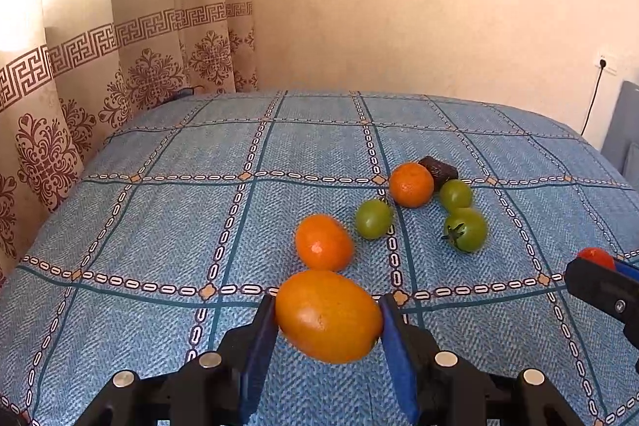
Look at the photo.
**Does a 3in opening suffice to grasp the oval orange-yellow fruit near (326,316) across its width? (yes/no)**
yes

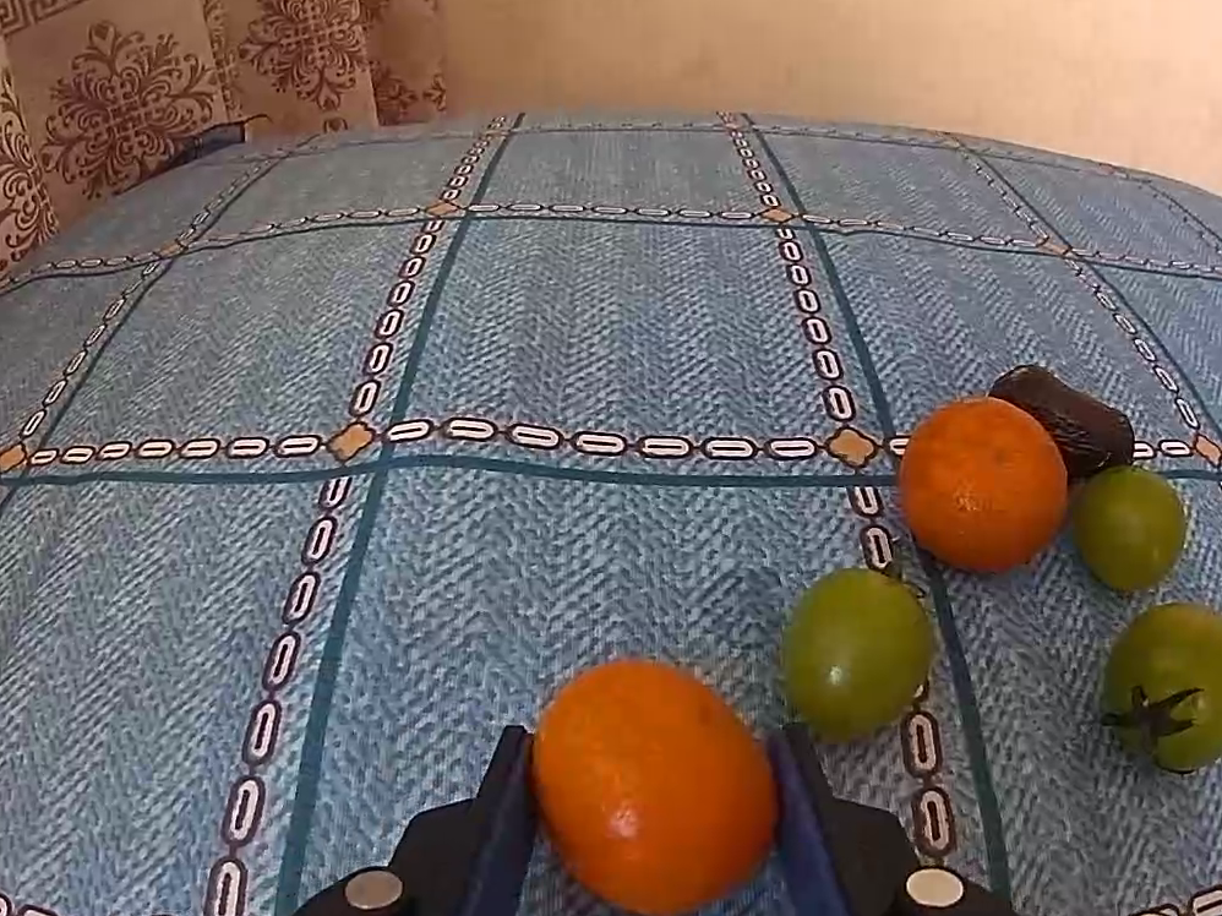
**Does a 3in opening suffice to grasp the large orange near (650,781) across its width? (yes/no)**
yes

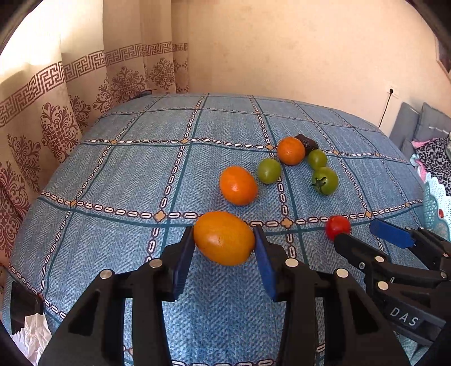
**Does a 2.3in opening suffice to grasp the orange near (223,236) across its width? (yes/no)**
yes

